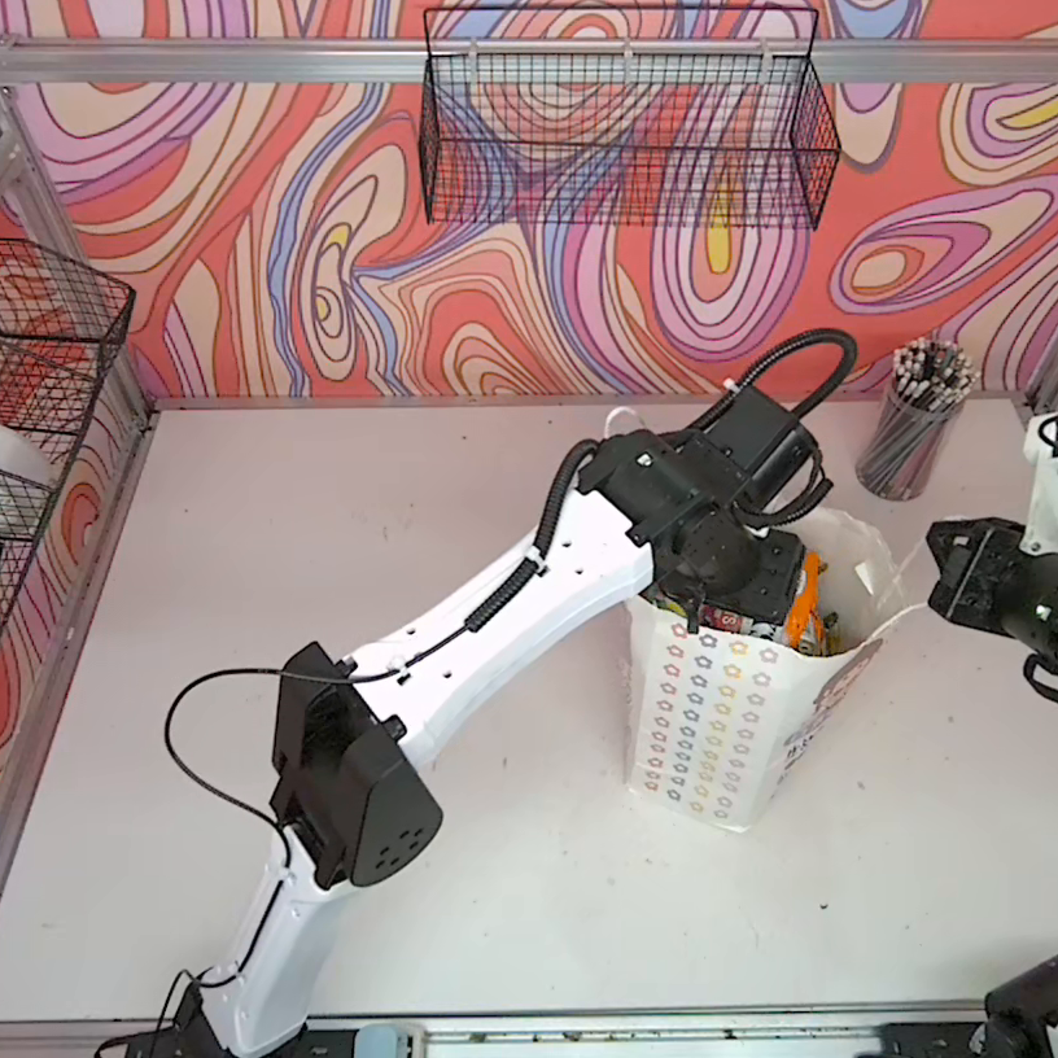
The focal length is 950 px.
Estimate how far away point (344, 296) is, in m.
1.16
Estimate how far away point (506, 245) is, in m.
1.12
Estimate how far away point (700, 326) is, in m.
1.21
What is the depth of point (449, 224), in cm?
109.5
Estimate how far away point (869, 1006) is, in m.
0.80
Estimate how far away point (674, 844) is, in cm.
87.6
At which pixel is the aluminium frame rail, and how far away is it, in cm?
(438, 60), 90.1 cm
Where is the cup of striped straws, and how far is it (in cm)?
(934, 377), 101.6 cm
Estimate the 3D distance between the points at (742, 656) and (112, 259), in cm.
85.6
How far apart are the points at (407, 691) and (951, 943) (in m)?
0.60
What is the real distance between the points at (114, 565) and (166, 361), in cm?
29.2
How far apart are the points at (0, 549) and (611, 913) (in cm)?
60.1
